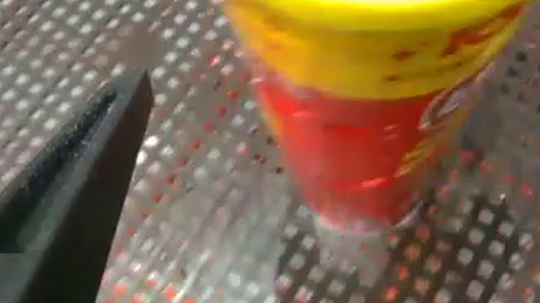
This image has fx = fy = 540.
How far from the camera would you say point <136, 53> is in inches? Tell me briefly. 12.5 inches.
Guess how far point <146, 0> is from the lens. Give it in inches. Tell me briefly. 12.8 inches from the camera.
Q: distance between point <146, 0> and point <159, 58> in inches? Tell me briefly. ~1.5 inches
